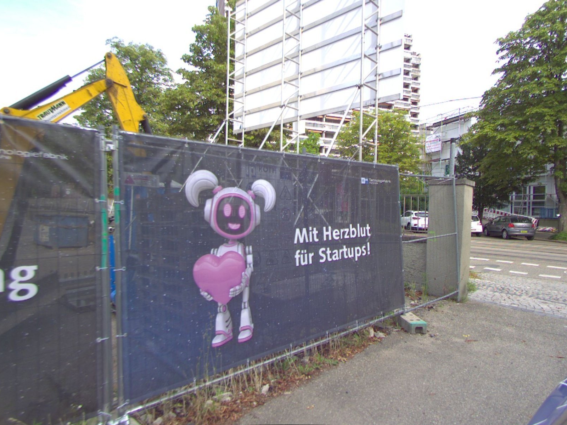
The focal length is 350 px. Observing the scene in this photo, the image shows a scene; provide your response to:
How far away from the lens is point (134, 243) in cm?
236

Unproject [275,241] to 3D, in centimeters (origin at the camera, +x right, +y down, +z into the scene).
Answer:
(-7, 25, 321)

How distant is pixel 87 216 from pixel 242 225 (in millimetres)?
1174

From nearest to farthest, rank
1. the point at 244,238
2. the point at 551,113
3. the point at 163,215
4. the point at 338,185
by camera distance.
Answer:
1. the point at 163,215
2. the point at 244,238
3. the point at 338,185
4. the point at 551,113

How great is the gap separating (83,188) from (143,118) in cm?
325

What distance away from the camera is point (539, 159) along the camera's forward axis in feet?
75.9

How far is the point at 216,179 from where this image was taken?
9.30 ft

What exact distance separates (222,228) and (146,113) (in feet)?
10.3

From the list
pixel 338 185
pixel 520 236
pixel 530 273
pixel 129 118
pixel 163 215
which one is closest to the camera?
pixel 163 215

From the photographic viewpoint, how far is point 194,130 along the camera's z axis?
56.4ft

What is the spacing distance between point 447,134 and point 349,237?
41.6m

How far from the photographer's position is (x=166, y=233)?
8.33 ft

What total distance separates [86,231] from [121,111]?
3328 millimetres

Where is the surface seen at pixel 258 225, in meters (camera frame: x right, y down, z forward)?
(-0.22, 0.11, 3.14)

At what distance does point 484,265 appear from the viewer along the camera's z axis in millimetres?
10878

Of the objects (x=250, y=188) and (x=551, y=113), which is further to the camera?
(x=551, y=113)

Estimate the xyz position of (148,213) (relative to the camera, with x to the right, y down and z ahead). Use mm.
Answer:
(-942, 2, 2465)

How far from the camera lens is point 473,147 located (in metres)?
26.5

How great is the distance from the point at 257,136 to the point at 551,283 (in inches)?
440

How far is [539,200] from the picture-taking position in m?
35.1

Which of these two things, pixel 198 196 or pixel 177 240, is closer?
pixel 177 240

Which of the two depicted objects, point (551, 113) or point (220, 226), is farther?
point (551, 113)

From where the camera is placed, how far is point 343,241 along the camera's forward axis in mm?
3807
